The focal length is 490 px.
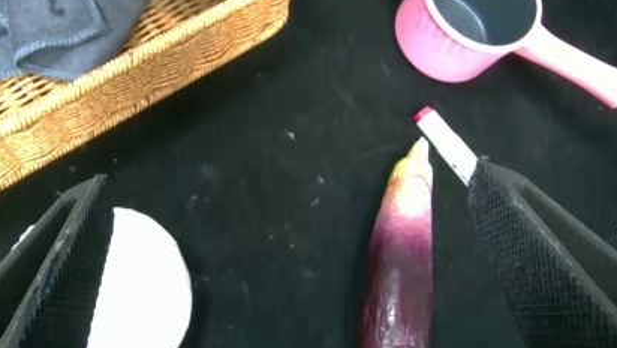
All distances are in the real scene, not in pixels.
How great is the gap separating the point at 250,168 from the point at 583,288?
0.824ft

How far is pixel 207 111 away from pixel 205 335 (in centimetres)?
14.5

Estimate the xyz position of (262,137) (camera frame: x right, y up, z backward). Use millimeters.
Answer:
(-32, 25, -327)

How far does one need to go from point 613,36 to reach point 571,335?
43.1 cm

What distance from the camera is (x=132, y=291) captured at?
261 mm

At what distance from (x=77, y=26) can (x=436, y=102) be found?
25.2 cm

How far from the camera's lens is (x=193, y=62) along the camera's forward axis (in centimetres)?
30.2

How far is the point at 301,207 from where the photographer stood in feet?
1.047

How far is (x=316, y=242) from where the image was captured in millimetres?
315

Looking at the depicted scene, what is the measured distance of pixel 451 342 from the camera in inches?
12.53

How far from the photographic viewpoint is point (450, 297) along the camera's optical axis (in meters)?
0.327

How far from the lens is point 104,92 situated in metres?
0.258

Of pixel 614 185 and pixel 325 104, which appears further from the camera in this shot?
pixel 614 185

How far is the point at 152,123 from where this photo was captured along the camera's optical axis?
31.1 centimetres

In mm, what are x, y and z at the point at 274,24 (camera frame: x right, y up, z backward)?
(-24, 103, -340)

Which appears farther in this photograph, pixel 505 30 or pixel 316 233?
pixel 505 30

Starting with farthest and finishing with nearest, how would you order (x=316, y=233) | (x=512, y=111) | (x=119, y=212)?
(x=512, y=111) > (x=316, y=233) > (x=119, y=212)

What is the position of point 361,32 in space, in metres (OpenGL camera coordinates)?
(0.038, 0.105, -0.373)

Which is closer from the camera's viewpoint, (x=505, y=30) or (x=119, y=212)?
(x=119, y=212)

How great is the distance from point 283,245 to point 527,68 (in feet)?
0.800

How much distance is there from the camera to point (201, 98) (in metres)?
0.325

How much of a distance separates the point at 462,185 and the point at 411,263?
0.094m

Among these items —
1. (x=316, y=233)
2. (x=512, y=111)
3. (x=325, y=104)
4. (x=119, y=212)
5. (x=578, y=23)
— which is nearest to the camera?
(x=119, y=212)
